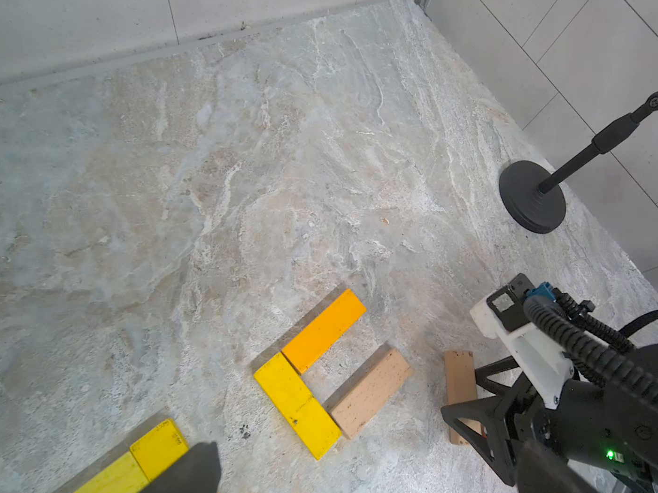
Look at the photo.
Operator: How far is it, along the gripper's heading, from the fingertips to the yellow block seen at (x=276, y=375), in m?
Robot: Approx. 0.148 m.
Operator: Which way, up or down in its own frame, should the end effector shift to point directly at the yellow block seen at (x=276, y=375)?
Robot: Down.
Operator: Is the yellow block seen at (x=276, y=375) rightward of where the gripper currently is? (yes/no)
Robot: no
